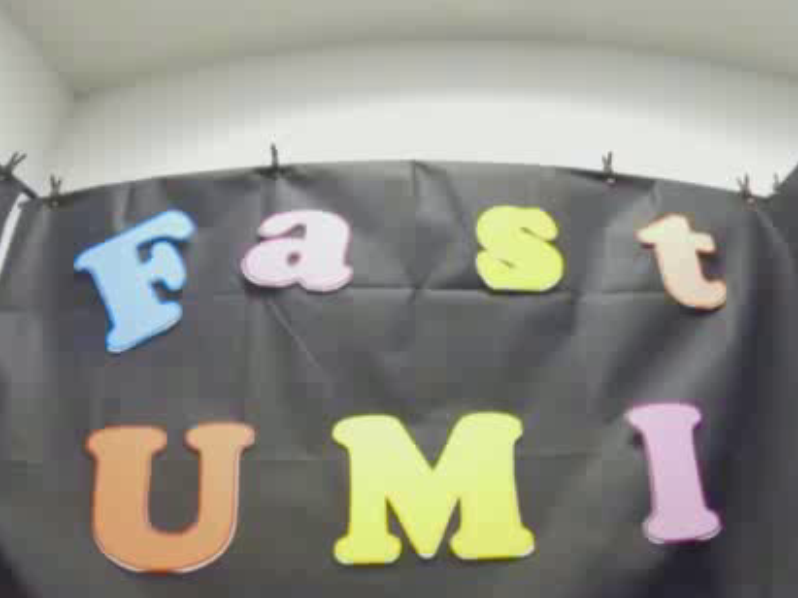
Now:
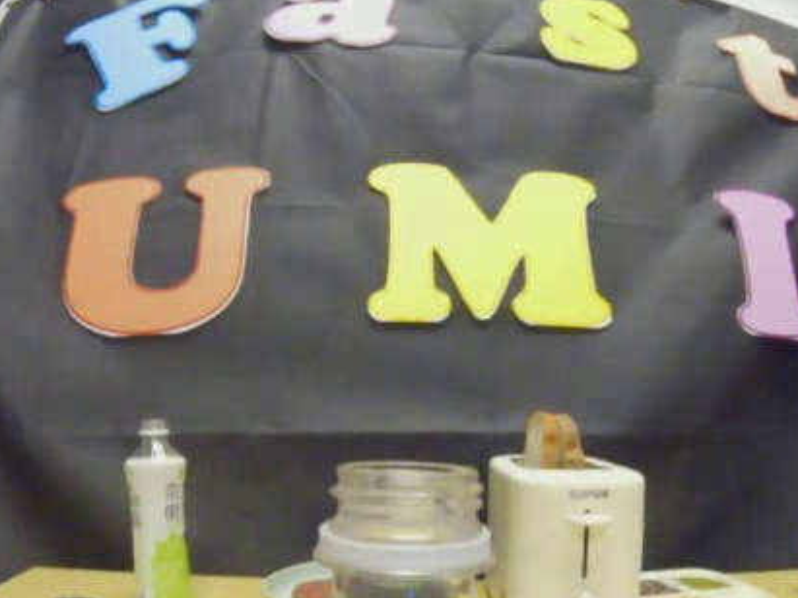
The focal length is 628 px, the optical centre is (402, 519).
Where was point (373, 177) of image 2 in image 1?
[336, 431]
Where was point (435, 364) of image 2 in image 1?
[392, 594]
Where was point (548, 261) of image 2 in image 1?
[480, 500]
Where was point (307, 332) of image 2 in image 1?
[290, 570]
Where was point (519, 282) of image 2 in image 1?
[455, 522]
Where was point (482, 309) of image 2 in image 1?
[426, 549]
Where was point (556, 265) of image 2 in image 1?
[486, 503]
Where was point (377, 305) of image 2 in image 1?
[342, 550]
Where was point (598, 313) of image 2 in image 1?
[522, 543]
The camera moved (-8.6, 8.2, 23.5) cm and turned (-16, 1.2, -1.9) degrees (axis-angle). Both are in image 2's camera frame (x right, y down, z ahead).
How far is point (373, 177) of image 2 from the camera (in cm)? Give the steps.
In image 1: (336, 431)
Lens distortion: too large to triangulate
Depth by eye: about 75.4 cm
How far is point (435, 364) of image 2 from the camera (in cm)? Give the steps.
In image 1: (392, 594)
Lens distortion: too large to triangulate
Depth by eye: about 78.2 cm
